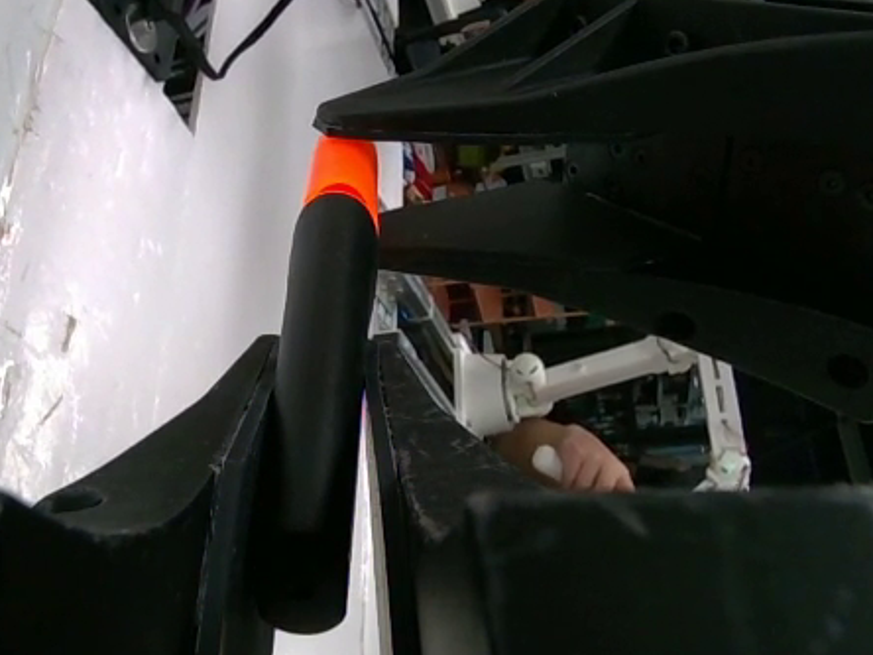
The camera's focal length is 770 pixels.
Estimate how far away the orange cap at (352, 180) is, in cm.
15.4
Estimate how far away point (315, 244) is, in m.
0.14
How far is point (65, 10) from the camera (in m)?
0.38
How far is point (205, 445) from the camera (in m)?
0.09
